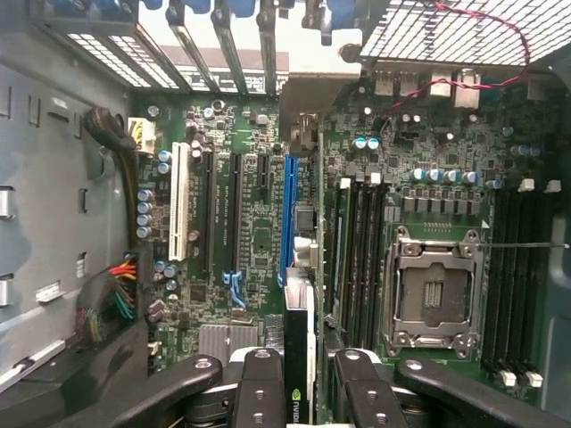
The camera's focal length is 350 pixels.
the gpu at pixel (300, 313) depth value: 12.2 centimetres
sensor-to-spot at pixel (492, 253) distance: 27.2 centimetres
farther one between the spot at pixel (15, 391) and the spot at pixel (268, 267): the spot at pixel (268, 267)
distance between the gpu at pixel (300, 313) and the spot at pixel (476, 98): 20.6 centimetres
